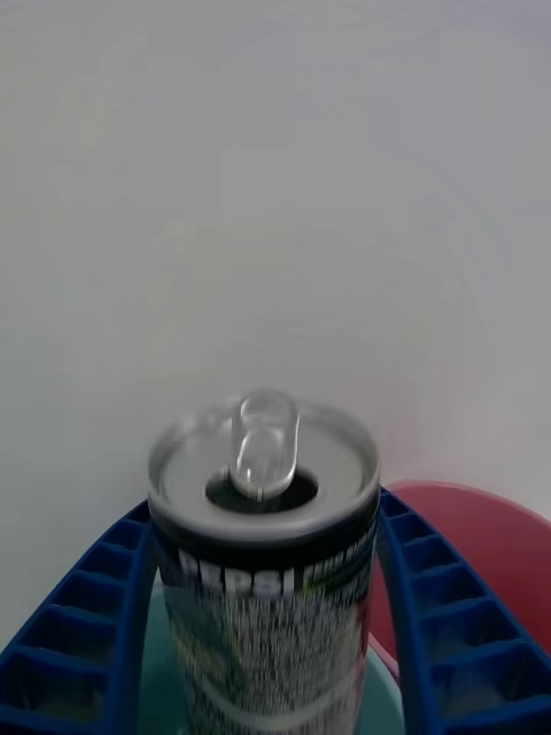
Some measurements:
### Less than 6 in from the camera: is that where point [250, 229] is?
no

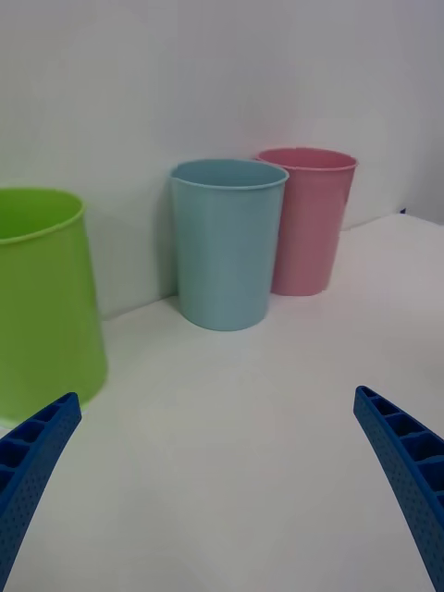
### Less than 8.9 in from the camera: is that where the lime green bin at pixel [42, 305] is?
no

